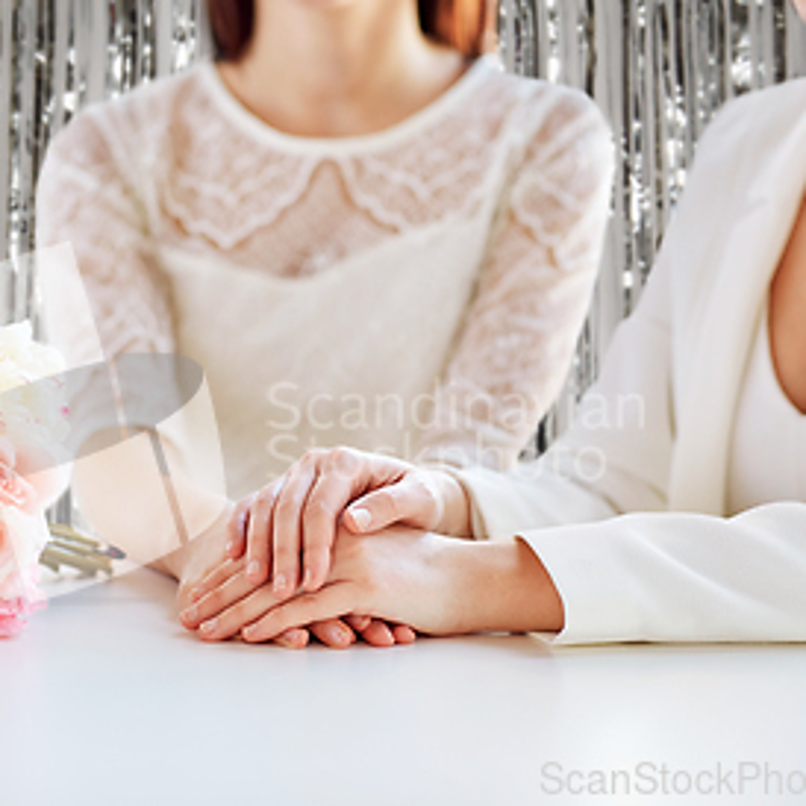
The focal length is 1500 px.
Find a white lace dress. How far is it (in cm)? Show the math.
Location: (342, 260)
Endpoints: (42, 236), (589, 283)
Span in the image = √((589 − 42)² + (283 − 236)²) = 549 px
Physical span ≈ 44.1 cm
Depth = focal length × physical span ÷ span in the image = 1500 × 44.1 ÷ 549 = 120.5 cm
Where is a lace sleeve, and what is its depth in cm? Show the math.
Location: (528, 292)
Endpoints: (472, 463), (589, 101)
Span in the image = √((589 − 472)² + (463 − 101)²) = 380 px
Physical span ≈ 30.2 cm
Depth = focal length × physical span ÷ span in the image = 1500 × 30.2 ÷ 380 = 119.2 cm
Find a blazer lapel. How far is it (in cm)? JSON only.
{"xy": [742, 307], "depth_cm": 106.4}
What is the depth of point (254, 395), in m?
1.205
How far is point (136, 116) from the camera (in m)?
1.276
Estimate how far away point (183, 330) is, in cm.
121.4
